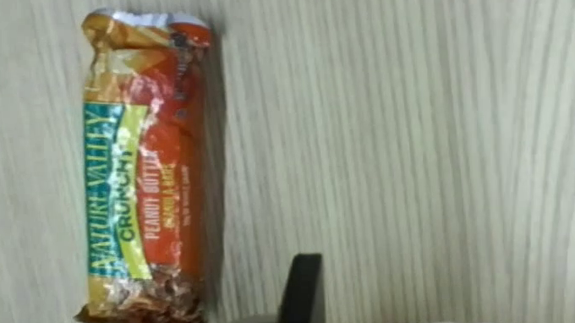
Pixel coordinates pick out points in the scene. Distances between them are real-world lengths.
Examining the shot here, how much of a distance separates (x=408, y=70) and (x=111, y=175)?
119 millimetres

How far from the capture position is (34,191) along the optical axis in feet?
0.890

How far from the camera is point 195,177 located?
0.243 m

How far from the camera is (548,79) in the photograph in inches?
9.25

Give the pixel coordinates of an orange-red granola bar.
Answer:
(145,170)

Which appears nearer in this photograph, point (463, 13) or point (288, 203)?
point (463, 13)

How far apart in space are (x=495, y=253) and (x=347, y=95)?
0.090 meters

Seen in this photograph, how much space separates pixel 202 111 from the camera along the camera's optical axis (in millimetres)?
245

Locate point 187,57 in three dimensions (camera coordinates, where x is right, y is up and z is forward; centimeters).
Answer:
(-3.5, 3.7, 23.5)

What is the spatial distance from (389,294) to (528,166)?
79 mm

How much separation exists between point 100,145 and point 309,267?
0.121 metres

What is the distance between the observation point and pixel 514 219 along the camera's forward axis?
24.5 centimetres

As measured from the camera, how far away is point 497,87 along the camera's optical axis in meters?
0.238

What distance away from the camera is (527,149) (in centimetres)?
24.0

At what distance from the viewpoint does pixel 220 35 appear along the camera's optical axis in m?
0.251

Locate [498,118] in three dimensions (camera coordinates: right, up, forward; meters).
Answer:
(0.084, 0.017, 0.240)

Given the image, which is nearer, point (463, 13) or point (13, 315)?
point (463, 13)
